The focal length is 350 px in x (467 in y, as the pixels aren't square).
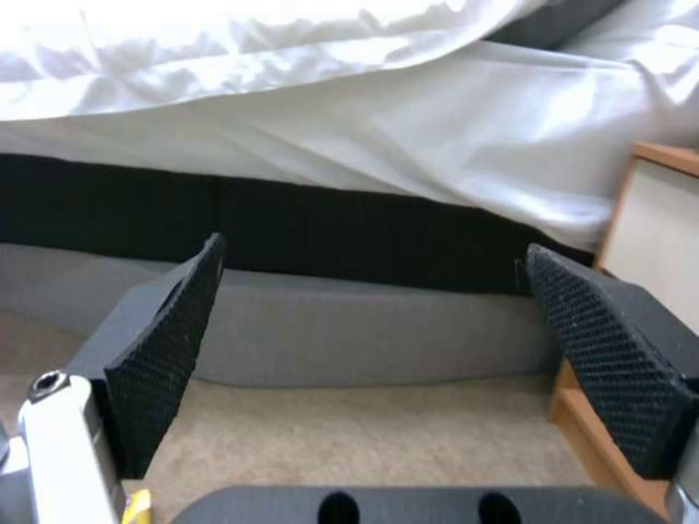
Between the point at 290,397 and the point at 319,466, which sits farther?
the point at 290,397

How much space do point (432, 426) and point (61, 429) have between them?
0.67 metres

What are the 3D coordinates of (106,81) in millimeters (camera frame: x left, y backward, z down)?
(324, -466, -183)

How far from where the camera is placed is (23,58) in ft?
1.48

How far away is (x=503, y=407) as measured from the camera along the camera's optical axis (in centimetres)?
72.9

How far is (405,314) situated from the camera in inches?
27.25

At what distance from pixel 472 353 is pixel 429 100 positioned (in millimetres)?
412

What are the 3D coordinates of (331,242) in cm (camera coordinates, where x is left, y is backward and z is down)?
(3.7, -64.1, -3.1)

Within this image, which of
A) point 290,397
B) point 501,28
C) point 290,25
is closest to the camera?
point 290,25

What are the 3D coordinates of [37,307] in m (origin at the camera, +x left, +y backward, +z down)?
(0.621, -0.698, 0.061)

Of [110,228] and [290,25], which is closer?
[290,25]

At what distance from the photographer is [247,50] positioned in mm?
467

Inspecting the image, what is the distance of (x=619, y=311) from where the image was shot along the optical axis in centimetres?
8.5

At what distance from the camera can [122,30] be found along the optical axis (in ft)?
1.47

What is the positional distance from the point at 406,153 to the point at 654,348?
1.675ft

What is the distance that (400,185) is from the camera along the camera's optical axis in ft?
1.92

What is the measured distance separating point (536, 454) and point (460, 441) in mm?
139

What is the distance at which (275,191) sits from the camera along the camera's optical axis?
60.4 cm

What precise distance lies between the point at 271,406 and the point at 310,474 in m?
0.14

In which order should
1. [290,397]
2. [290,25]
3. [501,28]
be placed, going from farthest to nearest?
[290,397]
[501,28]
[290,25]

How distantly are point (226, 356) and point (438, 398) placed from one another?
1.386ft

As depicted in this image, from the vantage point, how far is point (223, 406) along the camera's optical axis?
649mm

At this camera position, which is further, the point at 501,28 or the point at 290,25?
the point at 501,28
